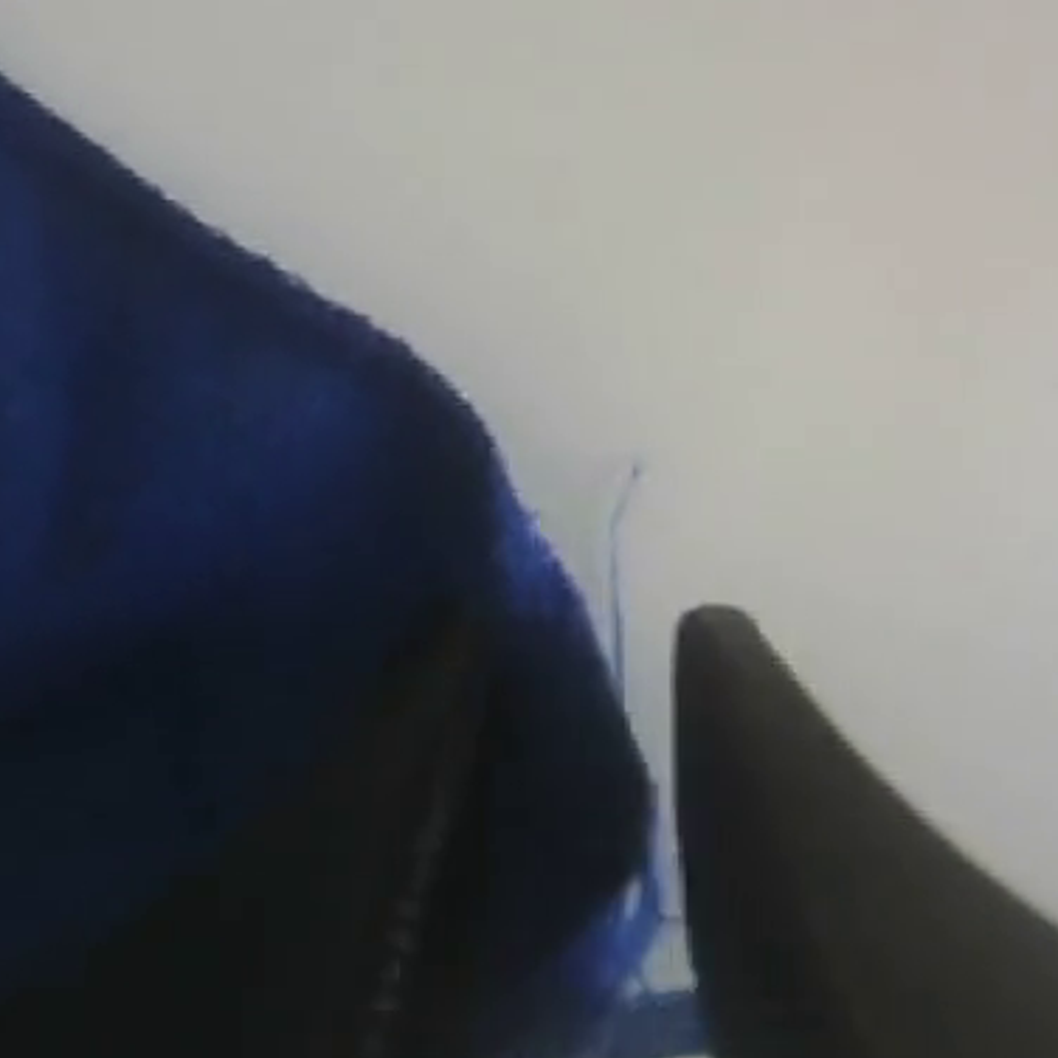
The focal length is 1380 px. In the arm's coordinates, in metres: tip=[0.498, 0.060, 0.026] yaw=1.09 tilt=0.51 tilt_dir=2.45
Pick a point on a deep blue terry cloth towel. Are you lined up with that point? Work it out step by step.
Deep blue terry cloth towel: at (68, 513)
Spot straight below the gripper: (543, 689)
Offset right in the picture ≈ -0.046 m
Offset up in the picture ≈ 0.017 m
Picture right, in the arm's axes = (cos(yaw), sin(yaw)) = (cos(1.09), sin(1.09)) = (0.462, 0.887)
Picture up, in the arm's axes = (-sin(yaw), cos(yaw)) = (-0.887, 0.462)
Move = offset right × picture right + offset up × picture up = -0.046 × (0.462, 0.887) + 0.017 × (-0.887, 0.462) = (-0.036, -0.033) m
Target = tip + move = (0.498, 0.060) + (-0.036, -0.033) = (0.462, 0.027) m
Length of the move = √((-0.036)² + (-0.033)²) = 0.049 m
Lined up (within 0.02 m)? 0.049 ≥ 0.02, so no
